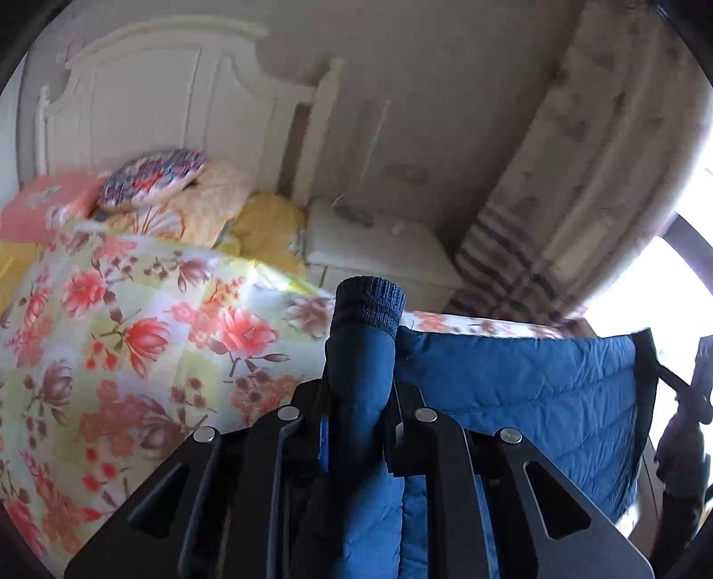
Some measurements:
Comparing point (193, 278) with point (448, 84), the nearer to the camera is point (193, 278).
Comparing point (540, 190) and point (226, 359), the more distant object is point (540, 190).
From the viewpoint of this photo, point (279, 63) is 25.6 in away.
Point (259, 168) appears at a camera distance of 34.8 in.
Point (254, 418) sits 10.2 in from the camera.
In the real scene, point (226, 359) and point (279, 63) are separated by 36.6 in, point to point.
